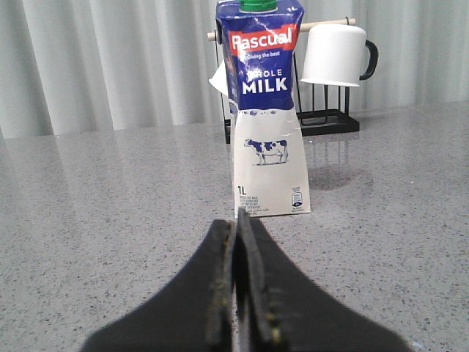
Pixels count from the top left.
What's the minimum gripper opening that fits around the HOME mug located at (334, 51)?
Answer:
8.7 centimetres
What's the depth of the milk carton located at (271, 186) in this frame?
Answer:
33.9 centimetres
Say the depth of the HOME mug located at (334, 51).
Answer:
54.2 centimetres
